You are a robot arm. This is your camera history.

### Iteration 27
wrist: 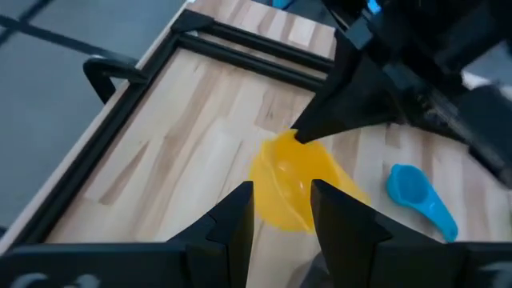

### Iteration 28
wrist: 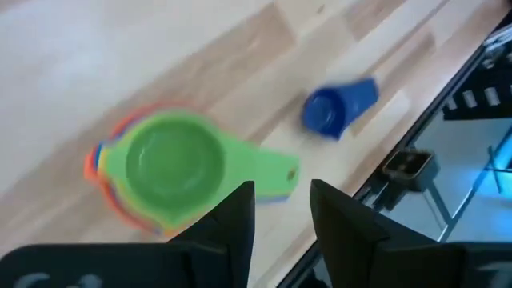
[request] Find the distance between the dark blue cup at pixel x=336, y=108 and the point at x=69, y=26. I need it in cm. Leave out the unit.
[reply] 24.6
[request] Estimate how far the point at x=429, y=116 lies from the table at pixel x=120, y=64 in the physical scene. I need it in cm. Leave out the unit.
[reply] 40.0
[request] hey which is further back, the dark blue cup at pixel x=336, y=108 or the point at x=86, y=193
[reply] dark blue cup at pixel x=336, y=108
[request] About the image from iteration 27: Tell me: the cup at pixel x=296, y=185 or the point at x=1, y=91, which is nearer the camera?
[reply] cup at pixel x=296, y=185
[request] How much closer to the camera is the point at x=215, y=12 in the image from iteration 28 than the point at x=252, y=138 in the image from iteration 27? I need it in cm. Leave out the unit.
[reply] 18.0
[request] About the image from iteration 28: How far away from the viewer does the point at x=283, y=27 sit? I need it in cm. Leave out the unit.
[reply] 26.7
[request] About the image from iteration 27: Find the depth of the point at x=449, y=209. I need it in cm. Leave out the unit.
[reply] 39.2
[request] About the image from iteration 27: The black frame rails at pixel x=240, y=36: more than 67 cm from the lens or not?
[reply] No
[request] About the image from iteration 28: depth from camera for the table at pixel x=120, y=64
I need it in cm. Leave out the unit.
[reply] 20.1
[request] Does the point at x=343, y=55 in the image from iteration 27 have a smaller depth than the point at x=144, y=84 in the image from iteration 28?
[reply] Yes
